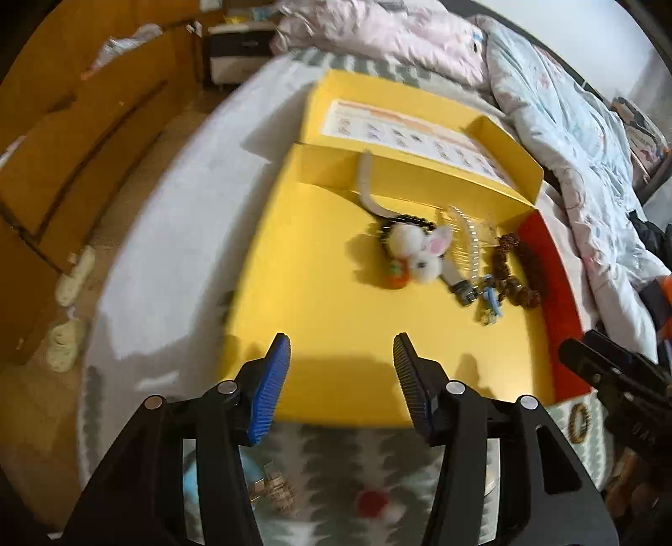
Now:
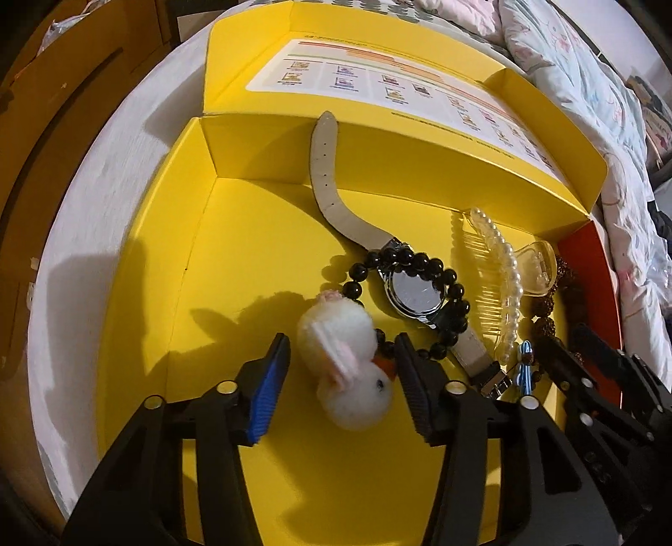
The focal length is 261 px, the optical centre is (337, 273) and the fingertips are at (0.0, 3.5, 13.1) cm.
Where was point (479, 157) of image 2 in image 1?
[452, 174]
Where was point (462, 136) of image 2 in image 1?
[440, 163]
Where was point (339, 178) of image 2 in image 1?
[370, 187]
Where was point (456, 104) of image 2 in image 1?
[438, 146]
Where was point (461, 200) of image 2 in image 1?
[441, 201]
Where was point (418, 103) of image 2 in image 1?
[414, 146]
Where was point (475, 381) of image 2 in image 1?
[454, 288]
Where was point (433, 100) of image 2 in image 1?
[423, 144]
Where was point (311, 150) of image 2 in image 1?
[357, 170]
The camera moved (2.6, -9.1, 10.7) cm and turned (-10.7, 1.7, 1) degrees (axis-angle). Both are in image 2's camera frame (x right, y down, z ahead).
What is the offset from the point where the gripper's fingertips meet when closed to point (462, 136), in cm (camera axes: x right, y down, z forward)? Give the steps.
Match in image 1: (440, 163)
Lens distortion: significant, but it mostly cancels in the depth
With the camera's turn undone = (440, 163) rotated by (10.7, -1.7, -1) degrees = (439, 100)
Shift in y = 100 − 136 = -36 px
Pixels from centre = 100 − 273 = -173 px
Depth = (focal length × move down − pixels from centre × move ahead) ÷ shift = (261 × (-9.1) − (-173) × 10.7) ÷ (-36) = (-2375.1 − (-1851.1)) ÷ (-36) = -524 ÷ (-36) = 14.6 cm
Right of the camera ≈ 8.6 cm
Down from the camera ≈ -9.4 cm
From the fingertips = (right, down, depth) − fingertips = (8.6, -9.4, 14.6) − (0.0, 3.5, 13.1) = (8.6, -12.9, 1.5) cm
Between the fingers? no
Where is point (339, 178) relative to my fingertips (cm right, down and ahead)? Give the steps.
Match in image 1: (370, 187)
Lens distortion: too large to triangulate
Estimated depth ≈ 15.8 cm
Right of the camera ≈ 0.1 cm
Down from the camera ≈ -6.0 cm
From the fingertips = (right, down, depth) − fingertips = (0.1, -6.0, 15.8) − (0.0, 3.5, 13.1) = (0.1, -9.5, 2.7) cm
Between the fingers? no
